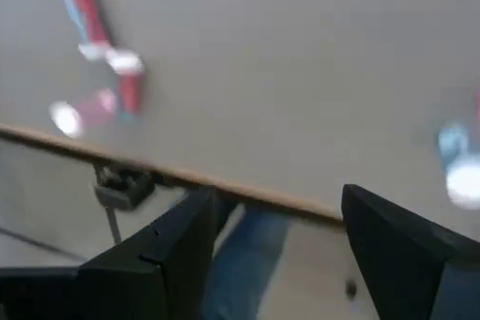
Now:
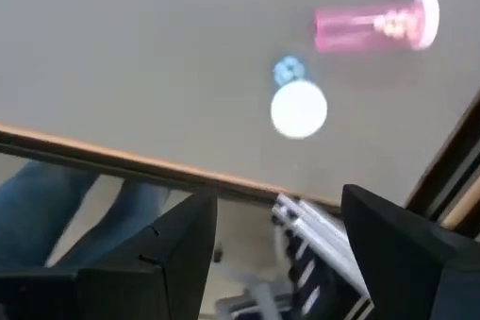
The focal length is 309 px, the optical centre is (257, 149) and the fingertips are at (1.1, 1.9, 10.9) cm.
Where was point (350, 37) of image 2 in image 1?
out of view
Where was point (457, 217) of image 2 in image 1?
out of view
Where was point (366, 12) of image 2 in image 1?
out of view
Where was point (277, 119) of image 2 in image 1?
[454, 192]
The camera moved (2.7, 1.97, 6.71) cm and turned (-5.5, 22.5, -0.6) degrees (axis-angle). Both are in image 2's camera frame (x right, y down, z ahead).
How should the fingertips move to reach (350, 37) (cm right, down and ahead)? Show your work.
In image 1: out of view, so can't triangulate
Depth by eye ≈ 17.1 cm
Right of the camera = (x - centre x) × depth / focal length = (350 - 257) × 17.1 / 309 = 5.1 cm
Down from the camera = (y - centre y) × depth / focal length = (37 - 149) × 17.1 / 309 = -6.2 cm
From the fingertips = (right, down, depth) - fingertips = (5.1, -6.2, 17.1) - (1.1, 1.9, 10.9) = (4.0, -8.1, 6.2) cm
Would closing now pinch that exact spot? no
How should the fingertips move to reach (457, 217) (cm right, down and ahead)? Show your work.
In image 1: out of view, so can't triangulate
Depth by eye ≈ 23.8 cm
Right of the camera ≈ 15.7 cm
Down from the camera ≈ 5.3 cm
From the fingertips = (right, down, depth) - fingertips = (15.7, 5.3, 23.8) - (1.1, 1.9, 10.9) = (14.6, 3.4, 12.9) cm
Would closing now pinch that exact spot? no
